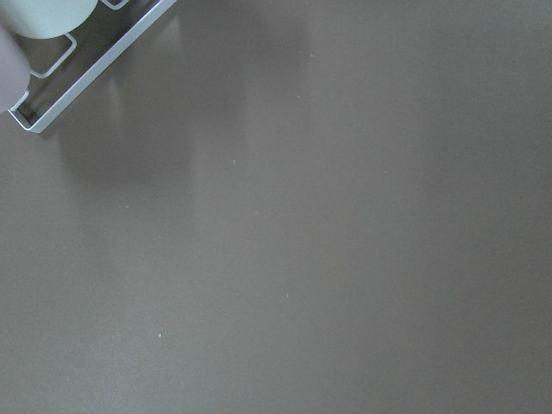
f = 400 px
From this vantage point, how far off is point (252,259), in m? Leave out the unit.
0.347
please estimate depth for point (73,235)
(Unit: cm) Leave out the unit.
35.9
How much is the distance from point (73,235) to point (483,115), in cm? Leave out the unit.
36.8
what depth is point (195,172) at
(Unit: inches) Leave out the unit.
13.8
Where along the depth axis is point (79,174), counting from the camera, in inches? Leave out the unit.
14.1
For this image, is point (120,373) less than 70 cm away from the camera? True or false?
true
